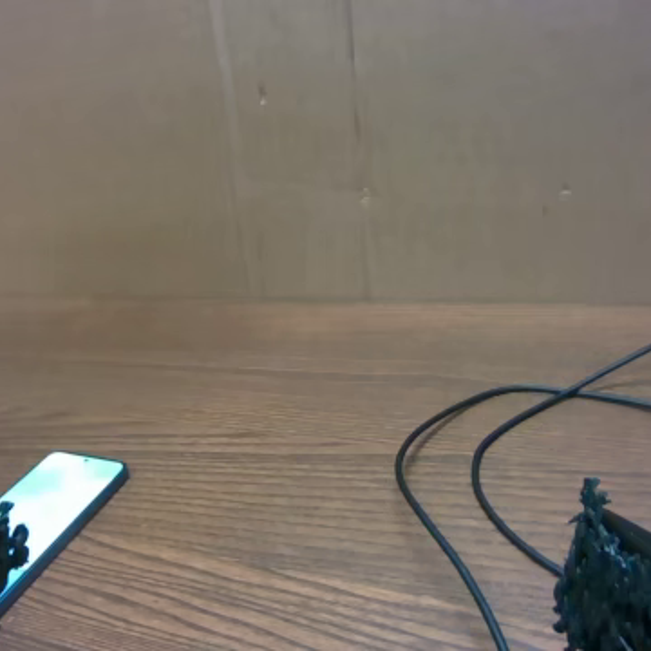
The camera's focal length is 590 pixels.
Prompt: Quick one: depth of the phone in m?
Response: 0.414 m

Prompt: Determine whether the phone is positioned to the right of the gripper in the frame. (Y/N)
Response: N

